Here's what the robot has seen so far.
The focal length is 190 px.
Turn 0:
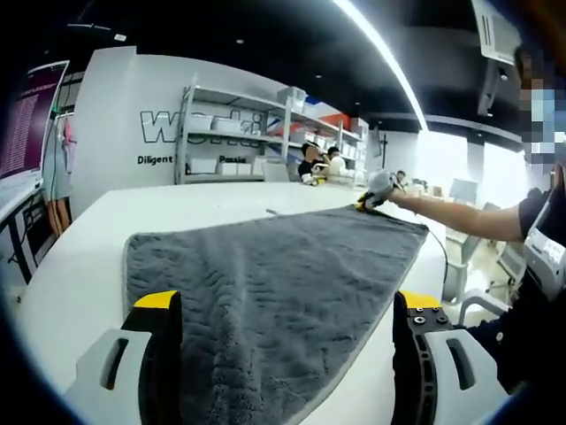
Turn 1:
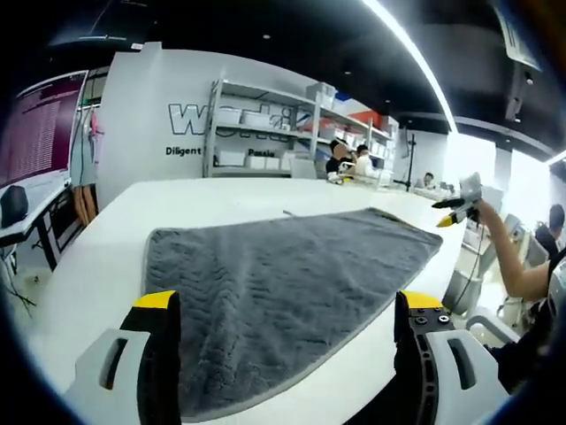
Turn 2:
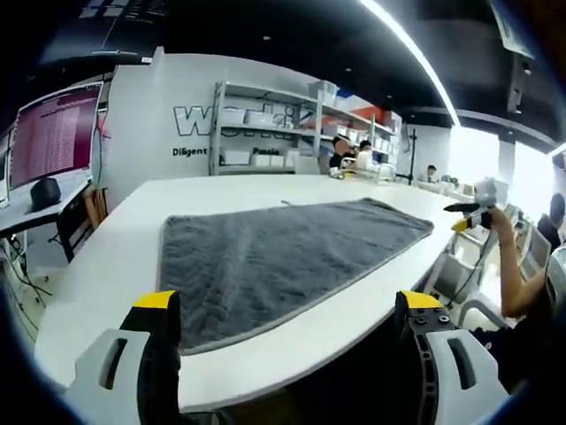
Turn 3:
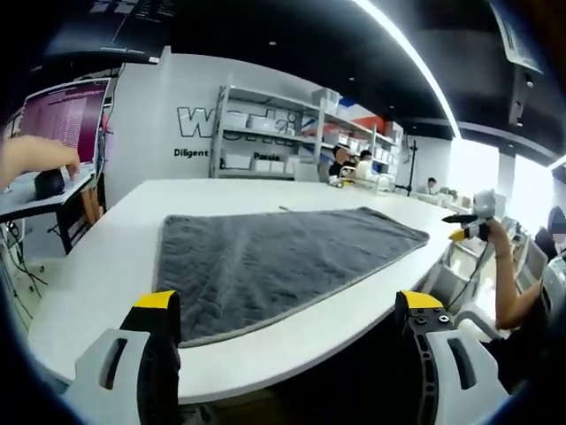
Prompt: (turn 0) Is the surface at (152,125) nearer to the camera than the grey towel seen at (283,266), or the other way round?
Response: The grey towel seen at (283,266), it seems.

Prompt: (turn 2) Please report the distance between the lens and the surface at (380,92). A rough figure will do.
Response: It's roughly 3.3 m from the lens.

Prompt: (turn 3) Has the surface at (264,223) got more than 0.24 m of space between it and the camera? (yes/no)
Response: Yes.

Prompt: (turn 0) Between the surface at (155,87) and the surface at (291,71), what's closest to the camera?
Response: The surface at (155,87) is closer to the camera.

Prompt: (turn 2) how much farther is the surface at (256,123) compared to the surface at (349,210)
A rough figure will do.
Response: The gap is 1.9 m.

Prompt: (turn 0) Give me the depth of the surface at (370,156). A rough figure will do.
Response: It's about 5.3 m away.

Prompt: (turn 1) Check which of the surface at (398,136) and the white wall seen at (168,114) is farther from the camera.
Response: The surface at (398,136) is the more distant one.

